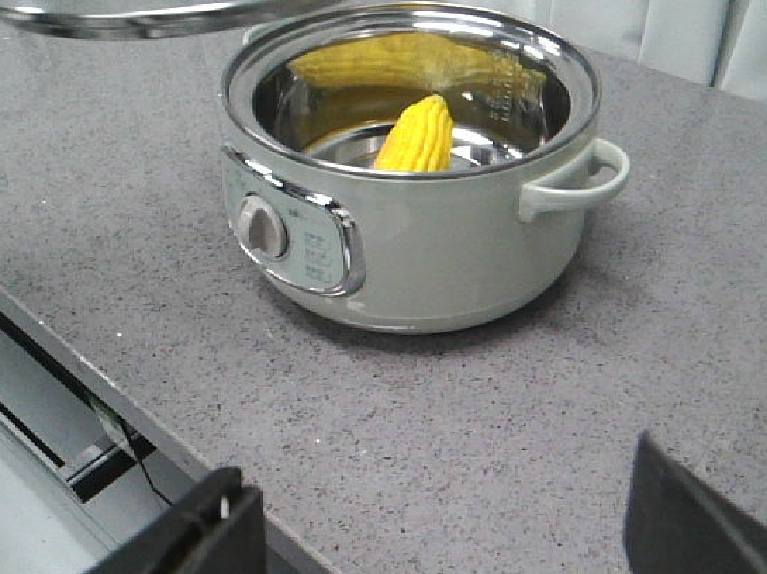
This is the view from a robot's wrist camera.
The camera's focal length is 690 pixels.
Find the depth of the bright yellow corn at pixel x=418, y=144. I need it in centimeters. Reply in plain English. The range from the camera to the bright yellow corn at pixel x=418, y=144 is 47.4 cm.
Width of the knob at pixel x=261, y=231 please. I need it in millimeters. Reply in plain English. The width across the knob at pixel x=261, y=231 works out to 34 mm.
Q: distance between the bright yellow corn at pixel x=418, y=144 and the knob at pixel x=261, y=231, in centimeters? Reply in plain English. Measured in 3D, the distance from the bright yellow corn at pixel x=418, y=144 to the knob at pixel x=261, y=231 is 13.4 cm.
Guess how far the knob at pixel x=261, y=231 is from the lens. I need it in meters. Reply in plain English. Measured from the camera, the knob at pixel x=261, y=231 is 0.404 m away.
